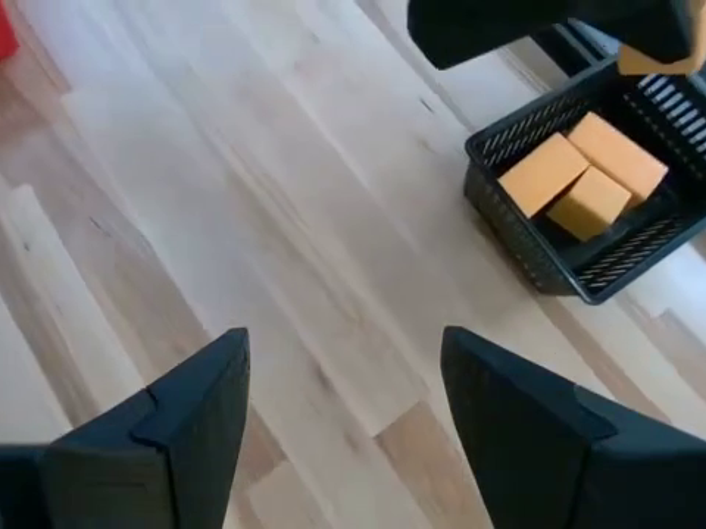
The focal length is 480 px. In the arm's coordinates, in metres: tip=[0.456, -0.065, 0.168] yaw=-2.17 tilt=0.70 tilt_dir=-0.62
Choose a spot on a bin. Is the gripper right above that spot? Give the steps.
Bin: pixel (606, 250)
Where the gripper would land: (319, 400)
Offset right in the image ≈ 0.186 m
Offset up in the image ≈ 0.096 m
Image right, in the arm's axes = (cos(yaw), sin(yaw)) = (cos(-2.17), sin(-2.17)) = (-0.564, -0.826)
Image up, in the arm's axes = (-sin(yaw), cos(yaw)) = (0.826, -0.564)
Move = offset right × image right + offset up × image up = 0.186 × (-0.564, -0.826) + 0.096 × (0.826, -0.564) = (-0.026, -0.208) m
Goal = tip + move = (0.456, -0.065) + (-0.026, -0.208) = (0.430, -0.273) m
Length of the move = √((-0.026)² + (-0.208)²) = 0.210 m
Lined up (within 0.02 m)? 0.210 ≥ 0.02, so no
